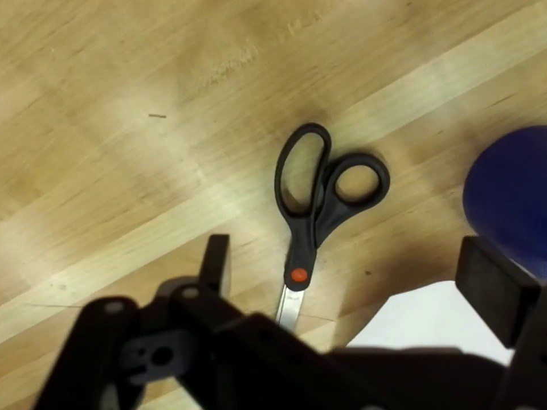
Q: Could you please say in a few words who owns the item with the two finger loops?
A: I can't tell from the photo.
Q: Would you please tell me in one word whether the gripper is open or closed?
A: Open
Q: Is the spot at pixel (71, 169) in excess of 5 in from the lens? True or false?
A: True
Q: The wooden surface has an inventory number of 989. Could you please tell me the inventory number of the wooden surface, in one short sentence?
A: The wooden surface's inventory number is 989.
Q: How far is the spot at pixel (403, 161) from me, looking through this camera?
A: 10.4 in
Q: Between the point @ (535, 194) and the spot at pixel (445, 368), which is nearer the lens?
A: The spot at pixel (445, 368)
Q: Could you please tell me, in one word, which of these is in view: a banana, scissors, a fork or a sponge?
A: Scissors
